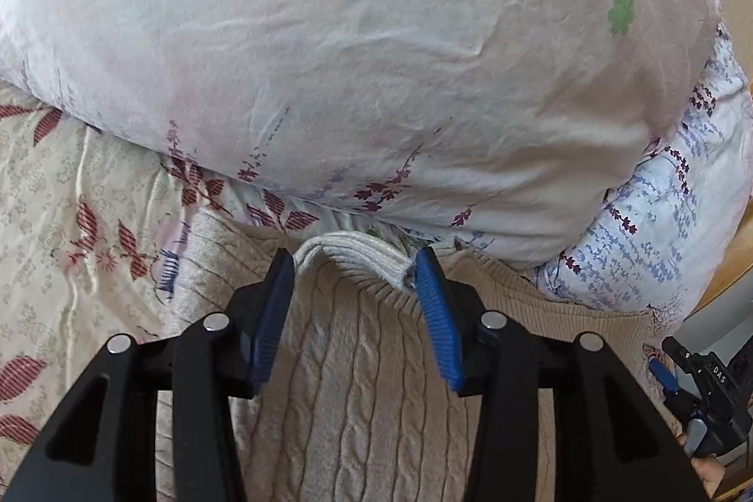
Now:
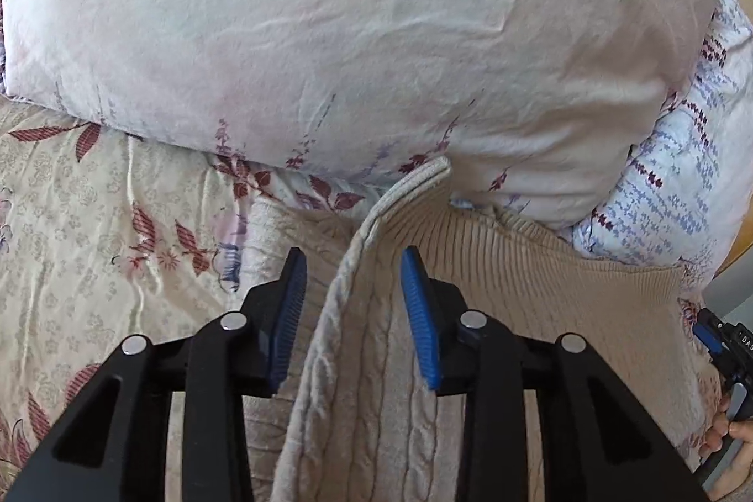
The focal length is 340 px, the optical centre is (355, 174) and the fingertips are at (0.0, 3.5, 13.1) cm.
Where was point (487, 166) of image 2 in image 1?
[450, 201]
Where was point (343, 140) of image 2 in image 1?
[295, 158]
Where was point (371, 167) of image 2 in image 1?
[324, 189]
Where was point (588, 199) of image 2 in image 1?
[556, 241]
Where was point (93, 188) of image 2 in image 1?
[43, 175]
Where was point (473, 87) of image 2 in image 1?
[441, 114]
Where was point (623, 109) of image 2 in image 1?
[603, 151]
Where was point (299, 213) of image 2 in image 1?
[243, 230]
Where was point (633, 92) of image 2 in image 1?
[616, 135]
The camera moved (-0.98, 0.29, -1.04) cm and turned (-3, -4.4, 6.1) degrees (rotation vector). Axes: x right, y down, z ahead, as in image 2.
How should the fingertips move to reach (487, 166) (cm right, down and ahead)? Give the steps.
Match in image 1: (450, 201)
Lens distortion: small
Corrected for the turn = (450, 201) rotated by (3, 4.4, -6.1) degrees = (480, 172)
Parallax in x = 480 - 487 = -7 px, too small to triangulate
Depth ≈ 18.2 cm
Right of the camera ≈ 7.5 cm
Down from the camera ≈ -0.5 cm
From the fingertips = (right, down, depth) - fingertips = (7.5, -0.5, 18.2) - (0.0, 3.5, 13.1) = (7.5, -4.0, 5.1) cm
Between the fingers? no
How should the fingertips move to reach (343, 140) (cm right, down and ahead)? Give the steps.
Match in image 1: (295, 158)
Lens distortion: small
Corrected for the turn = (295, 158) rotated by (3, 4.4, -6.1) degrees = (319, 145)
Parallax in x = 319 - 343 = -24 px
Pixels from centre = 319 - 355 = -36 px
Depth = (focal length × move right - pixels from centre × move ahead) / parallax = (340 × (-0.98) - (-36) × (-1.04)) / (-24) = (-333.2 - 37.44) / (-24) = -370.64 / (-24) = 15.4 cm
Right of the camera = (x - centre x) × depth / focal length = (343 - 355) × 15.4 / 340 = -0.5 cm
Down from the camera = (y - centre y) × depth / focal length = (140 - 174) × 15.4 / 340 = -1.5 cm
From the fingertips = (right, down, depth) - fingertips = (-0.5, -1.5, 15.4) - (0.0, 3.5, 13.1) = (-0.5, -5.0, 2.3) cm
Between the fingers? no
